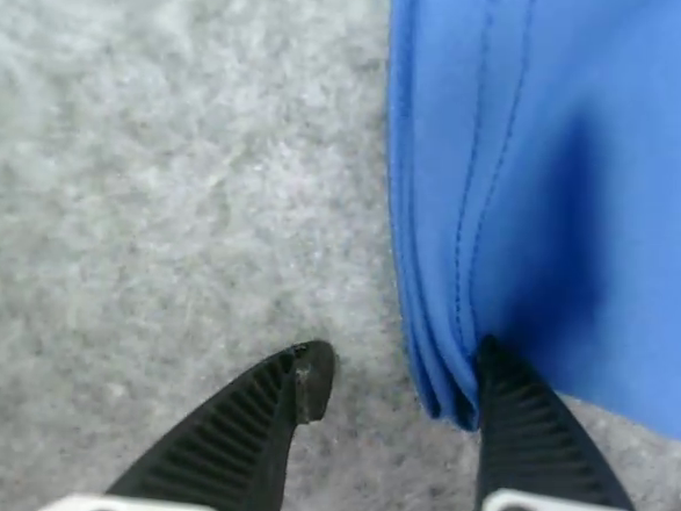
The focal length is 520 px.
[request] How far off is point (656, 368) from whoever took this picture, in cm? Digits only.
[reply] 12.5
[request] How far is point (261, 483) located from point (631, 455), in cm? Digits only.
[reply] 10.7
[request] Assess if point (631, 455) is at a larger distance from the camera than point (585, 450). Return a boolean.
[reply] true
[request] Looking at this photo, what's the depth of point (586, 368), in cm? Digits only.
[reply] 12.1
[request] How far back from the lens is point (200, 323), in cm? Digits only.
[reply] 10.3
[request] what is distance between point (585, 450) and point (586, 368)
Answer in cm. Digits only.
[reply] 4.0
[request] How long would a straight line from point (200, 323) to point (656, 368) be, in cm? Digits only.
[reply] 10.7
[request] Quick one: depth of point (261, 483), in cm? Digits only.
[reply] 8.7
